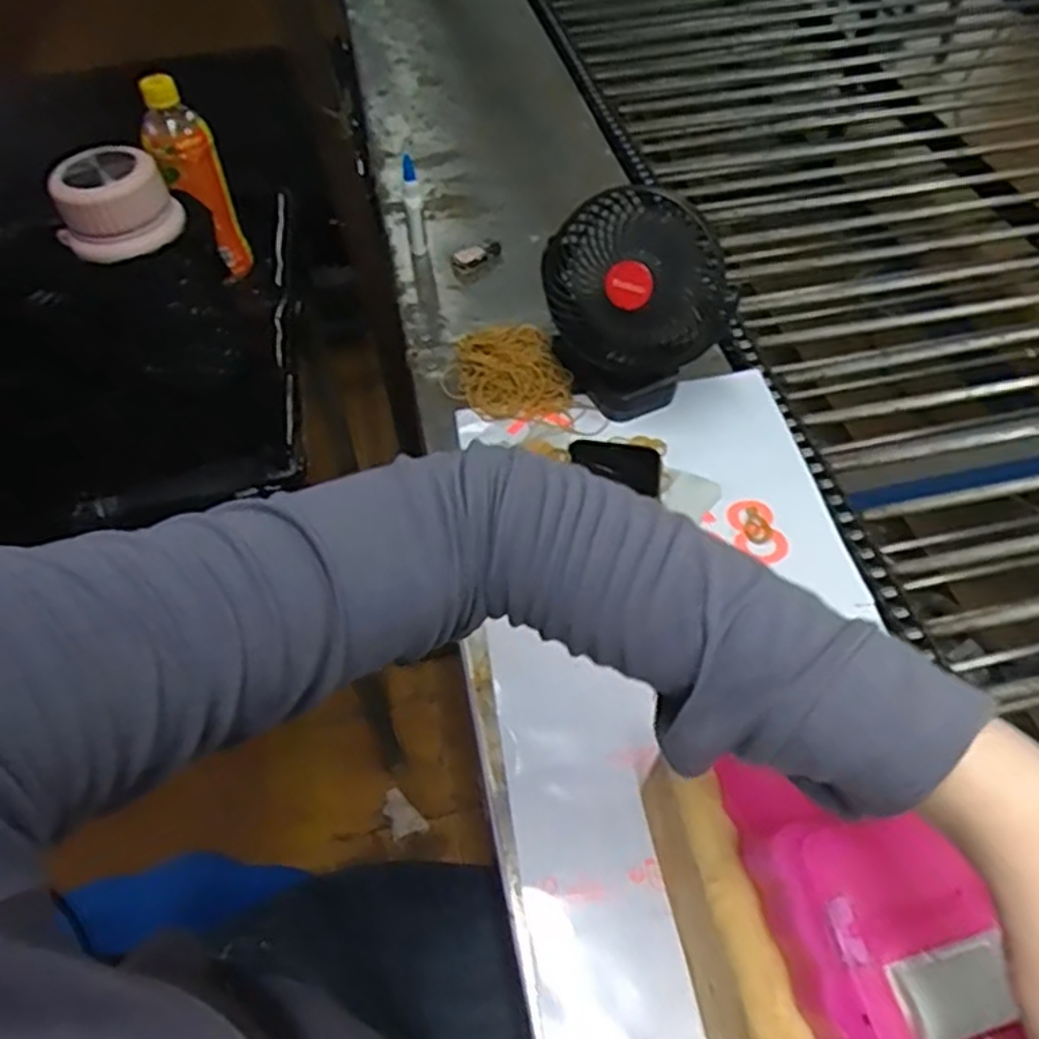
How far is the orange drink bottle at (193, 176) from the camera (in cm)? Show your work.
Edges: (138, 85), (253, 256)
Real size ≈ 21.9 cm
Size in pixels = √((253 − 138)² + (256 − 85)²) = 206 px
Focal length ≈ 780 px
Depth = focal length × real size / size in pixels = 780 × 21.9 / 206 = 82.9 cm
